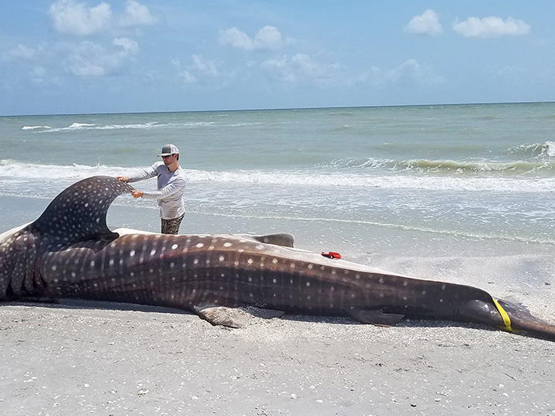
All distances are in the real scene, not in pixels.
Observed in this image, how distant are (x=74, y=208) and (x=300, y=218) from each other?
5279mm

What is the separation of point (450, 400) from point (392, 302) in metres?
1.51

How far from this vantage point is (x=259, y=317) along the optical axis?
19.1 ft

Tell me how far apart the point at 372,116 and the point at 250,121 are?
1374 centimetres

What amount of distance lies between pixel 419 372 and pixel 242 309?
6.08ft

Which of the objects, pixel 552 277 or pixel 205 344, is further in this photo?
pixel 552 277

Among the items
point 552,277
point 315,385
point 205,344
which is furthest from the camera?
point 552,277

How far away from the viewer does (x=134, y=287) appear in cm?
626

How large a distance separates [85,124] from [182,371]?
76624mm

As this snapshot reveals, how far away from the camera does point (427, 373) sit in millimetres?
4675

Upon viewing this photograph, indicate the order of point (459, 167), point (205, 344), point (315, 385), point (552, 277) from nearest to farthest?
point (315, 385), point (205, 344), point (552, 277), point (459, 167)

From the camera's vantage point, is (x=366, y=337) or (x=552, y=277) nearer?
(x=366, y=337)

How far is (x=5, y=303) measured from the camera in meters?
6.63

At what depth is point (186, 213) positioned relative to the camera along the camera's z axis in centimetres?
1220

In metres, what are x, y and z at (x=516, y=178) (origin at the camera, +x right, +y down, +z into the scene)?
(6.27, -0.77, 16.60)

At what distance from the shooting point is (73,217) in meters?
6.55

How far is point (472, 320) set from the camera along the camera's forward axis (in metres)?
5.56

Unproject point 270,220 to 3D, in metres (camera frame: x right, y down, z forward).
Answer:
(-0.12, 0.23, 11.11)

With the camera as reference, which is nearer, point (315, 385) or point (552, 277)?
point (315, 385)

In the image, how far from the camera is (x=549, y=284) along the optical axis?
22.6 ft

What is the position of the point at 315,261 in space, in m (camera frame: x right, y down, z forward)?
(0.35, 0.50, 5.85)

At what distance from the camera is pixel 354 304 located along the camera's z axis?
573 cm

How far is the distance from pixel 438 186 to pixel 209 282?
34.1ft
